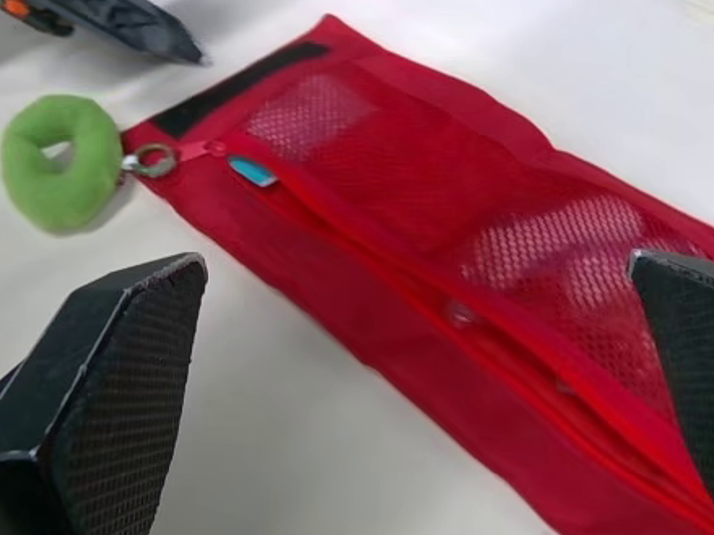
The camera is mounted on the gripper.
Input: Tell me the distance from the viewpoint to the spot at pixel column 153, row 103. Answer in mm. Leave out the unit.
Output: 354
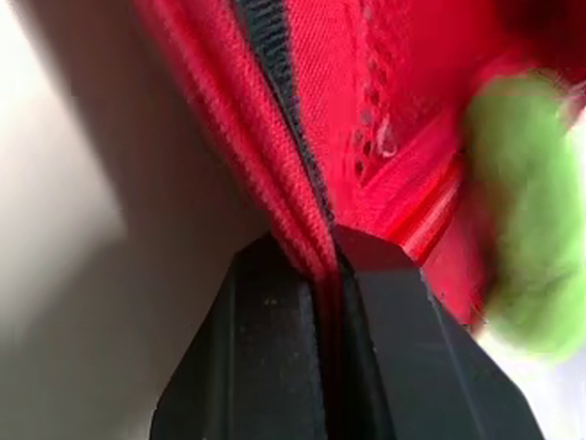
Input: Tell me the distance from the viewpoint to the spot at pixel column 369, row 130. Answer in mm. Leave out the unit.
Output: 144
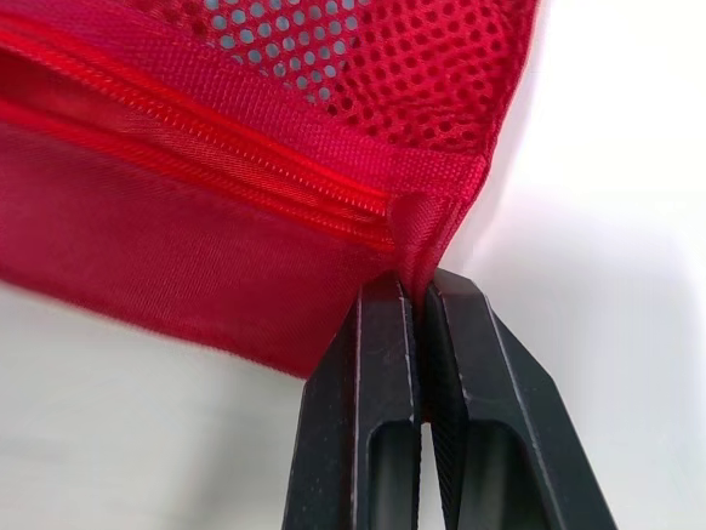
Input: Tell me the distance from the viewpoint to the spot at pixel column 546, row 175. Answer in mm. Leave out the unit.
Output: 114
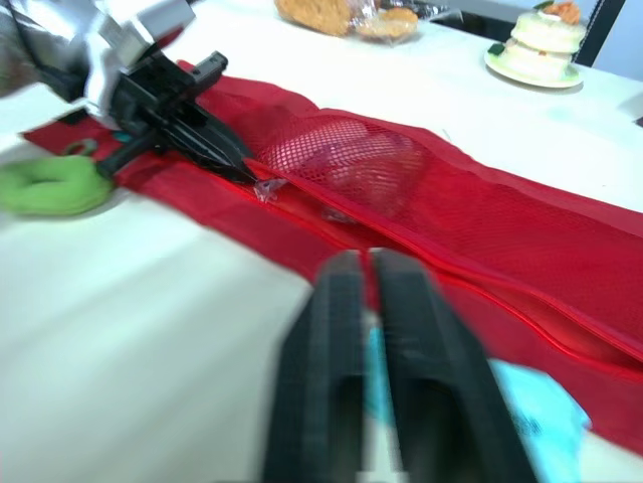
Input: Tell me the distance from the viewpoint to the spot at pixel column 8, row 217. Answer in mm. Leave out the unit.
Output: 235
